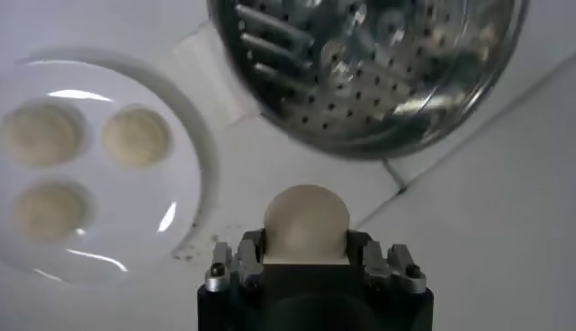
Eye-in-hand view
1. Please report the distance between the lens and the spot at pixel column 230, row 239. [mm]
525 millimeters
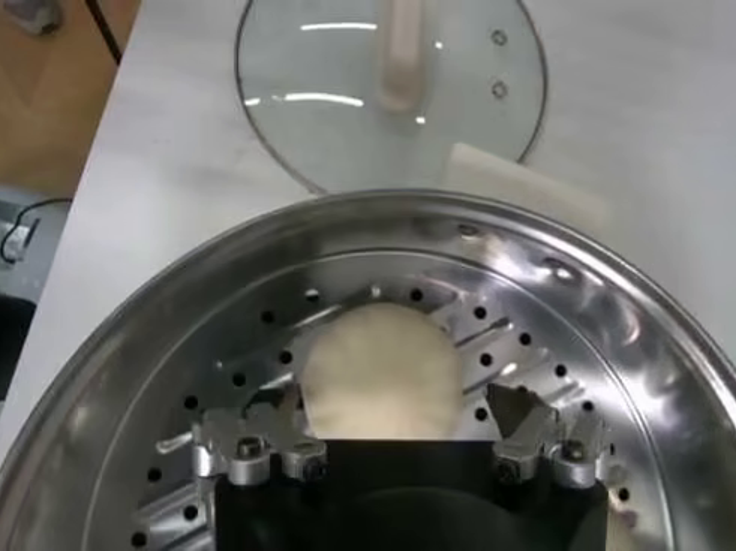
2. Please report the distance between the lens and the spot at pixel column 159, row 78. [mm]
428 millimeters
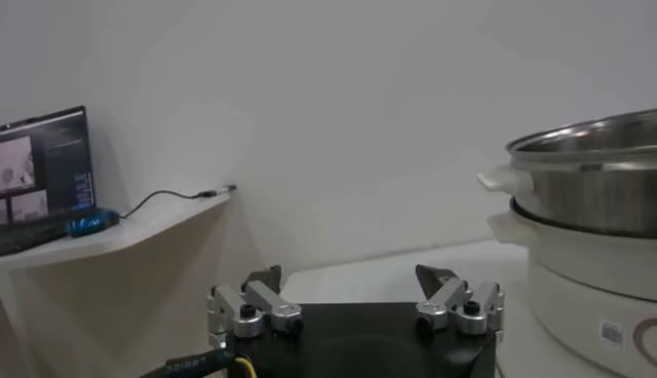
3. Please report the distance between the lens and the spot at pixel column 181, row 58. [mm]
713 millimeters
